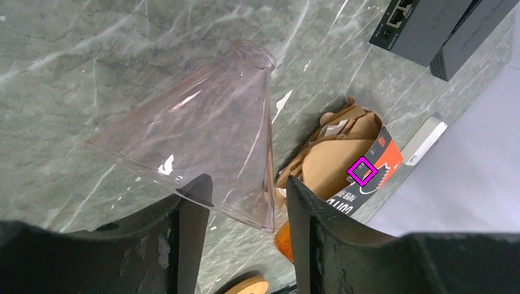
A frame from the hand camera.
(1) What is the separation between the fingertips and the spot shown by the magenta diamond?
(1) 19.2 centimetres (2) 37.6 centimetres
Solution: 1
